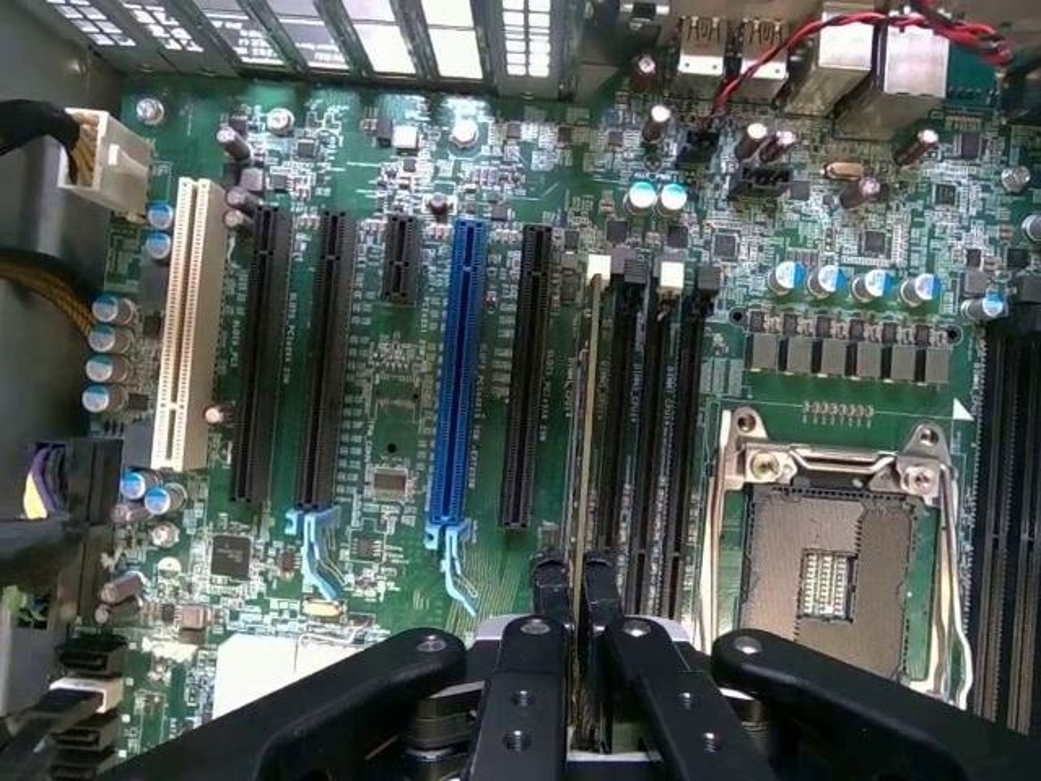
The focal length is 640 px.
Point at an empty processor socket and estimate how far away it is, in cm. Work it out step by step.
Position in the image: (827, 563)
Edge pixels: (750, 574), (900, 588)
Size in the image = sqrt((900 - 750)^2 + (588 - 574)^2) = 151 px
Actual size ≈ 4.6 cm
Depth = focal length * actual size / size in the image = 640 * 4.6 / 151 = 19.5 cm
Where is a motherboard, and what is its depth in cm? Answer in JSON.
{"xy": [392, 405], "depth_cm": 19.9}
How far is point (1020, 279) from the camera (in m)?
0.191
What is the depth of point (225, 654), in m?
0.187
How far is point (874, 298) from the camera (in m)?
0.190
